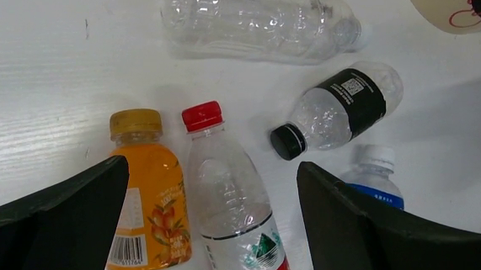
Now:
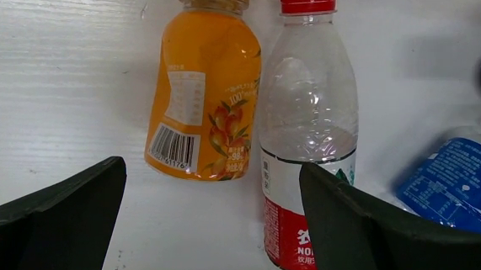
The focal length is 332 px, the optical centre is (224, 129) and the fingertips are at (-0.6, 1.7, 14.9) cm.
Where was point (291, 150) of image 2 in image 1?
[221, 229]
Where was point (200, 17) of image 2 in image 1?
[127, 149]
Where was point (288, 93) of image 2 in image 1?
[213, 186]
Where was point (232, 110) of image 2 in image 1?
[165, 209]
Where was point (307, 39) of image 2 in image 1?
[211, 144]
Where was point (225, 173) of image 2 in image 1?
[171, 260]
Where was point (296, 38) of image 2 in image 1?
[203, 146]
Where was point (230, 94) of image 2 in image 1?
[161, 198]
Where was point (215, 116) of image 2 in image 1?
[153, 217]
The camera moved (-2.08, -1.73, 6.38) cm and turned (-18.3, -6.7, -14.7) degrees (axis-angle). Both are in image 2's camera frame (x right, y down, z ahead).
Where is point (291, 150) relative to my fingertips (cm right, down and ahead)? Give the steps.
Same point in image 1: (221, 229)
Lens distortion: small
Without the rotation = (221, 229) rotated by (18.3, 6.7, 14.7) degrees = (248, 122)
Shift in x = 248 − 291 = -43 px
Pixels from centre = 248 − 224 = 24 px
Depth = (focal length × move right − pixels from centre × move ahead) ÷ shift = (332 × (-2.08) − 24 × 6.38) ÷ (-43) = (-690.56 − 153.12) ÷ (-43) = -843.68 ÷ (-43) = 19.6 cm
Right of the camera = (x − centre x) × depth ÷ focal length = (291 − 224) × 19.6 ÷ 332 = 4.0 cm
Down from the camera = (y − centre y) × depth ÷ focal length = (150 − 129) × 19.6 ÷ 332 = 1.2 cm
Offset = (right, down, depth) − fingertips = (4.0, 1.2, 19.6) − (-0.6, 1.7, 14.9) = (4.6, -0.5, 4.7) cm
Would the fingertips close on that exact spot? no
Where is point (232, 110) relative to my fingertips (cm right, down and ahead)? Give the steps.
Same point in image 1: (165, 209)
Lens distortion: small
Without the rotation = (165, 209) rotated by (18.3, 6.7, 14.7) degrees = (201, 90)
Shift in x = 201 − 232 = -31 px
Pixels from centre = 201 − 224 = -23 px
Depth = (focal length × move right − pixels from centre × move ahead) ÷ shift = (332 × (-2.08) − (-23) × 6.38) ÷ (-31) = (-690.56 − (-146.74)) ÷ (-31) = -543.82 ÷ (-31) = 17.5 cm
Right of the camera = (x − centre x) × depth ÷ focal length = (232 − 224) × 17.5 ÷ 332 = 0.4 cm
Down from the camera = (y − centre y) × depth ÷ focal length = (110 − 129) × 17.5 ÷ 332 = -1.0 cm
Offset = (right, down, depth) − fingertips = (0.4, -1.0, 17.5) − (-0.6, 1.7, 14.9) = (1.0, -2.7, 2.6) cm
Would the fingertips close on that exact spot? no
